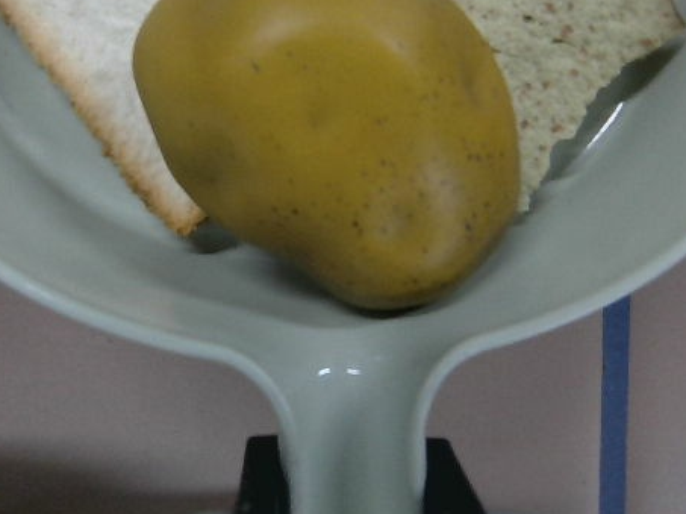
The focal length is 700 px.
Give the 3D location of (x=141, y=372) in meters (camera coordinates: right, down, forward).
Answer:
(-0.069, 0.040, 0.240)

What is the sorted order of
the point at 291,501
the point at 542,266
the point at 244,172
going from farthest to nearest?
the point at 542,266 → the point at 244,172 → the point at 291,501

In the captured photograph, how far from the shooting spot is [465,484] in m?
0.138

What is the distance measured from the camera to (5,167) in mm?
185

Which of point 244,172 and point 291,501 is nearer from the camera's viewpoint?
point 291,501

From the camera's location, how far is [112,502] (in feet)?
0.805

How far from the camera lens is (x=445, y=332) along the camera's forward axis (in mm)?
166

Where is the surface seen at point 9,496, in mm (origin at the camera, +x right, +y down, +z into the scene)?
(-115, 83, 241)

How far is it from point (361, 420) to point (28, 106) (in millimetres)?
130

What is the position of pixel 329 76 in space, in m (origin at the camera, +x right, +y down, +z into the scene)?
(-0.003, -0.040, 0.154)

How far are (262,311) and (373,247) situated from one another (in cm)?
3.7

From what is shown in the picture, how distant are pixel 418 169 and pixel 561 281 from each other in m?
0.047

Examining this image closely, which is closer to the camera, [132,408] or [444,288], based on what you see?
[444,288]

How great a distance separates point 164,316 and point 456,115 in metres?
0.083

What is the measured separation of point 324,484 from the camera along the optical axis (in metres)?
0.143

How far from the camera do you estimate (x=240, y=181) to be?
0.536 feet

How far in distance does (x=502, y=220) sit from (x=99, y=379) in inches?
5.77

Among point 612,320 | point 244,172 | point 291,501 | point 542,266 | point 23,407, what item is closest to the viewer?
point 291,501

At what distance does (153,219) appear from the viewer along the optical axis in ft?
0.663

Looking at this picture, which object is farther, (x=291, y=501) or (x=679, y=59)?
(x=679, y=59)

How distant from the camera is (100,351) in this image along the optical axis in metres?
0.237

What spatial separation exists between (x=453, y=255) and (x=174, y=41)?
3.23 inches

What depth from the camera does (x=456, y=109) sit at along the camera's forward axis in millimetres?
161
